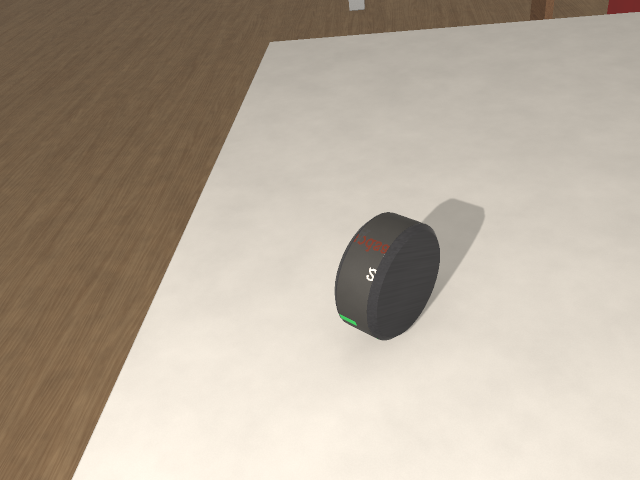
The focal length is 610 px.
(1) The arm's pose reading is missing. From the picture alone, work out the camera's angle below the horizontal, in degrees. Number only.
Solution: 36
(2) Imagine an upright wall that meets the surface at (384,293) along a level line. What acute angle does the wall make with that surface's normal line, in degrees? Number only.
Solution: 89
